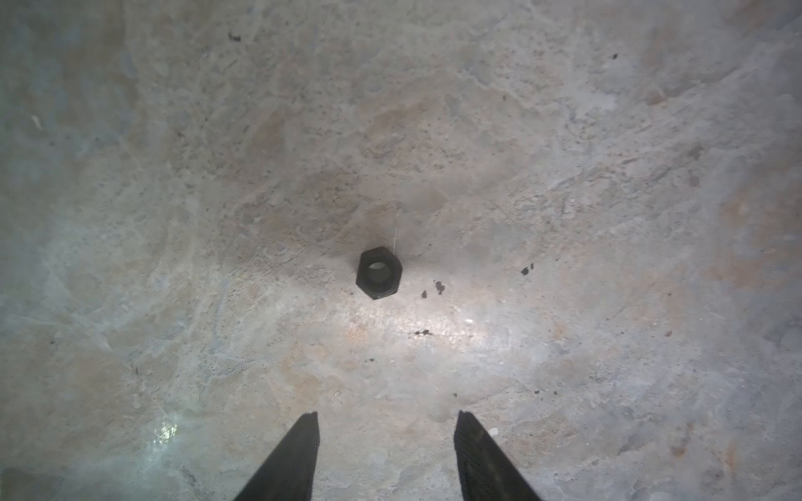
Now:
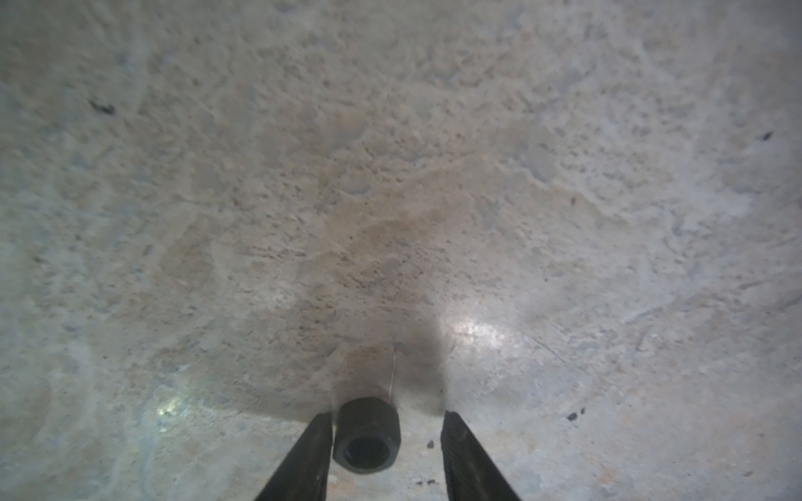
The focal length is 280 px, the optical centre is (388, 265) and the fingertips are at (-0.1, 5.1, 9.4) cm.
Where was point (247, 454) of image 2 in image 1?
[293, 299]
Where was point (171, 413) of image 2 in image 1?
[244, 259]
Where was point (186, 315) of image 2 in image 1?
[264, 177]
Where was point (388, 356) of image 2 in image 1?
[393, 213]
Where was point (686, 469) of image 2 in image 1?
[619, 327]
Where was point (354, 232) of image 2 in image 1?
[371, 117]
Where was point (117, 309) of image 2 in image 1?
[221, 172]
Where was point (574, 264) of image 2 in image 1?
[510, 142]
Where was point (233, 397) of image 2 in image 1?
[287, 246]
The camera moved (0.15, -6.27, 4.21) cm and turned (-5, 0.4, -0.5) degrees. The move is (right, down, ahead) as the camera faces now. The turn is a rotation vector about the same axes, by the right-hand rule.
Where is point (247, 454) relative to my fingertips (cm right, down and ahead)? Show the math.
In image 1: (293, 299)
Lens distortion: small
Without the rotation = (293, 299) rotated by (5, -0.4, 0.5) degrees = (291, 274)
Disparity in y = 274 - 454 = -180 px
Pixels from centre = 274 - 265 = 9 px
Depth = (focal length * move down - pixels from centre * move ahead) / disparity = (280 * (-6.27) - 9 * 4.21) / (-180) = (-1755.6 - 37.89) / (-180) = -1793.49 / (-180) = 10.0 cm
Right of the camera: about -5.0 cm
Down from the camera: about 6.3 cm
From the fingertips = (right, down, depth) - fingertips = (-5.0, 6.3, 10.0) - (-0.1, 5.1, 9.4) = (-4.9, 1.2, 0.6) cm
Between the fingers? maybe
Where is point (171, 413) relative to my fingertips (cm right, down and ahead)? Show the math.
In image 1: (244, 259)
Lens distortion: small
Without the rotation = (244, 259) rotated by (5, -0.4, 0.5) degrees = (241, 233)
Disparity in y = 233 - 413 = -180 px
Pixels from centre = 233 - 265 = -32 px
Depth = (focal length * move down - pixels from centre * move ahead) / disparity = (280 * (-6.27) - (-32) * 4.21) / (-180) = (-1755.6 - (-134.72)) / (-180) = -1620.88 / (-180) = 9.0 cm
Right of the camera: about -6.9 cm
Down from the camera: about 4.4 cm
From the fingertips = (right, down, depth) - fingertips = (-6.9, 4.4, 9.0) - (-0.1, 5.1, 9.4) = (-6.8, -0.7, -0.4) cm
Between the fingers? no
